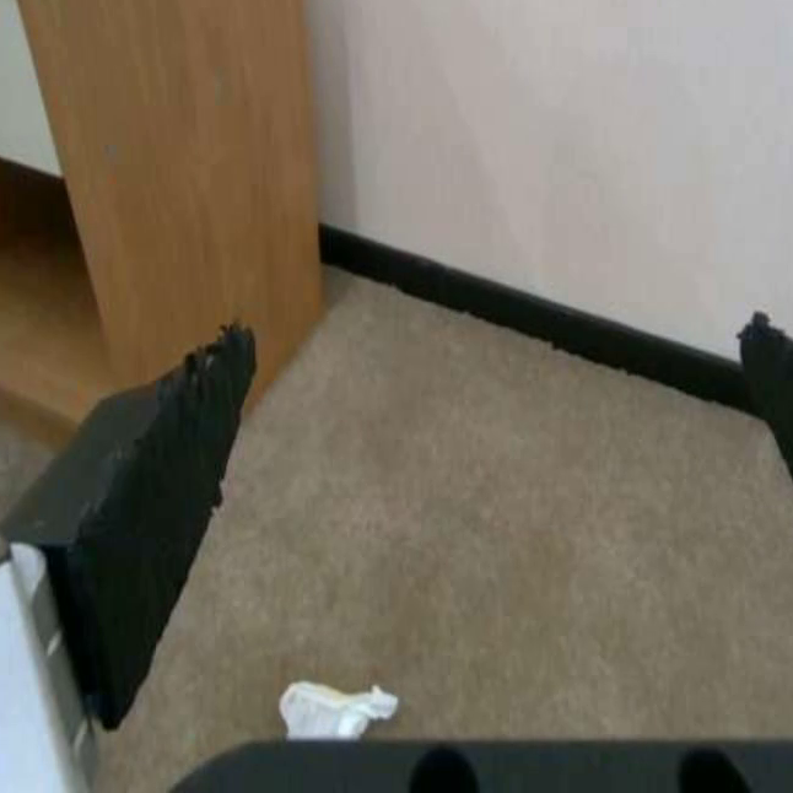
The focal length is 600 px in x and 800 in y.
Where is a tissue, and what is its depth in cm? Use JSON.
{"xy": [340, 708], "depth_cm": 47.0}
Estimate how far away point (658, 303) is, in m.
0.717
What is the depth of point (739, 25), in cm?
56.0
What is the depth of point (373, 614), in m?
0.537
